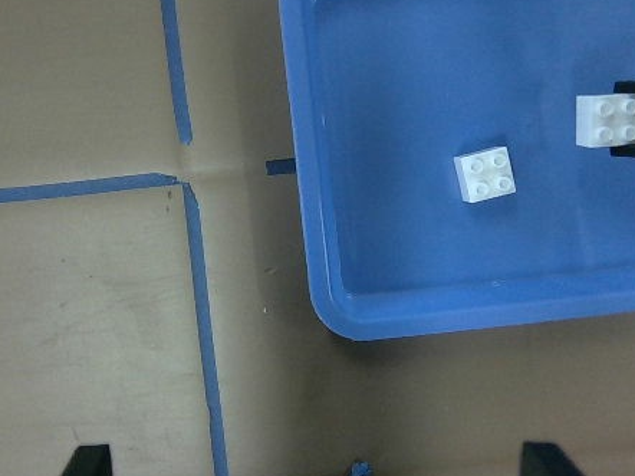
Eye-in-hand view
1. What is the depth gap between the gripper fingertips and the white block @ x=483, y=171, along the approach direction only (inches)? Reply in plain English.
Looking down the gripper's axis, the fingertips are behind the white block @ x=483, y=171 by 12 in.
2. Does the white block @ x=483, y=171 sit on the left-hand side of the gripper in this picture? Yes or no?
no
